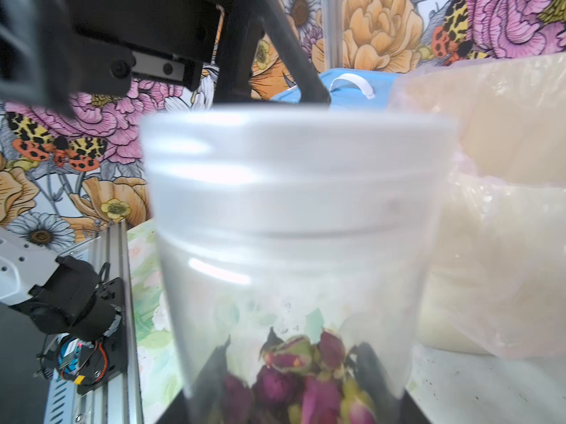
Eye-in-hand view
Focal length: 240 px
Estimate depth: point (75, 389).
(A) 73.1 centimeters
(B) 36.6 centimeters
B
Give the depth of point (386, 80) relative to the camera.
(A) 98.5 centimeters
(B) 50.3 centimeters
B
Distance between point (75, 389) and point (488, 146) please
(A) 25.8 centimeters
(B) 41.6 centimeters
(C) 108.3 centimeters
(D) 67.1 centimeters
D
